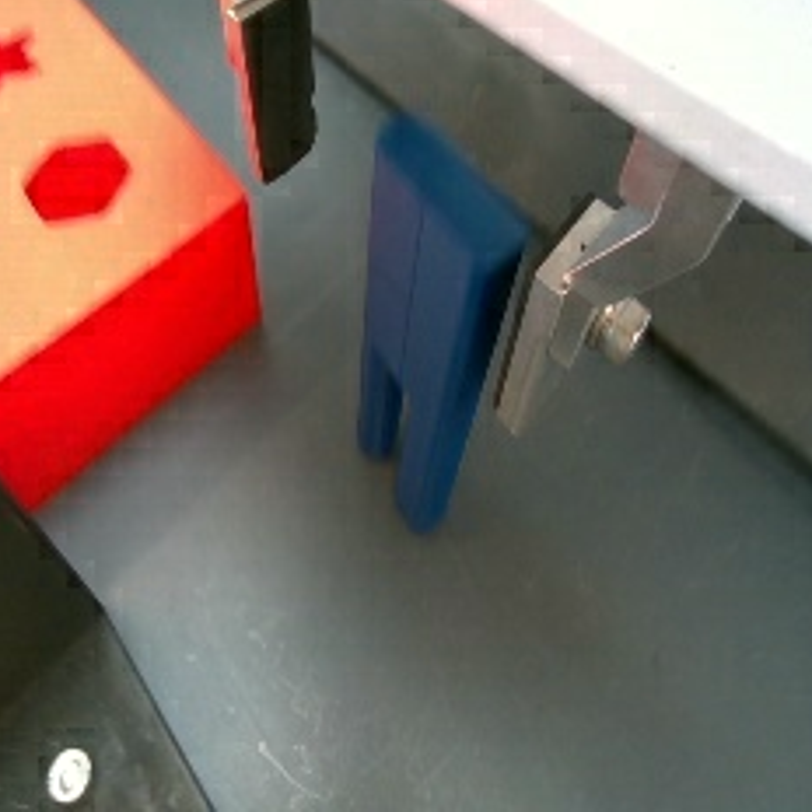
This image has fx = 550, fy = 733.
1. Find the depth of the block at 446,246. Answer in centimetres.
11.3
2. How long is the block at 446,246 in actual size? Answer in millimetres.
100
